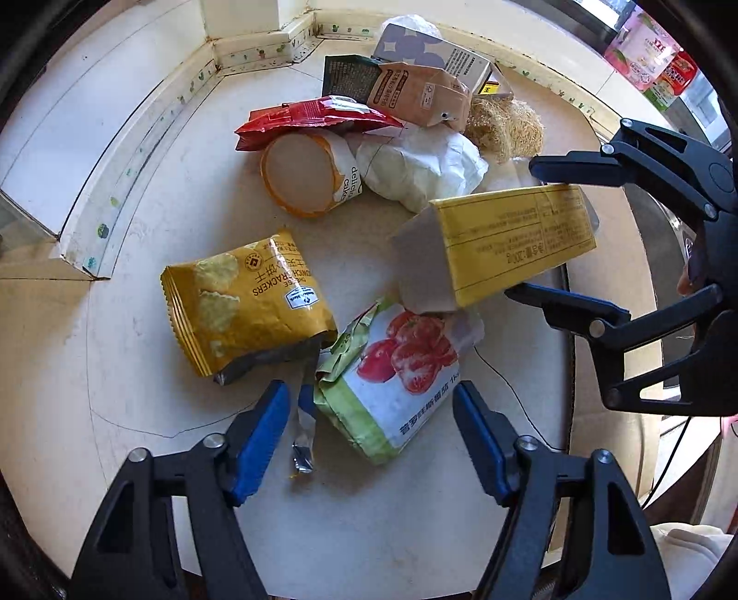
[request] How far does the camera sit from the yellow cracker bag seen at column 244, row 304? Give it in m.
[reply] 0.108 m
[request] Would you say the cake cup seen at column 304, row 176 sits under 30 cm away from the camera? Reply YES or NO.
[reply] YES
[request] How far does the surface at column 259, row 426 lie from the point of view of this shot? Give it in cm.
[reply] 8.3 cm
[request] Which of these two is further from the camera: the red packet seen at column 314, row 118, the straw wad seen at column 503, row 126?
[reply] The straw wad
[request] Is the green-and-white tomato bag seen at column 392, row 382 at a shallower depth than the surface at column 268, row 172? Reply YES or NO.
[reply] YES
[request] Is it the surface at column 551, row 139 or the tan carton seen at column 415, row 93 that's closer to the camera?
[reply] The tan carton seen at column 415, row 93
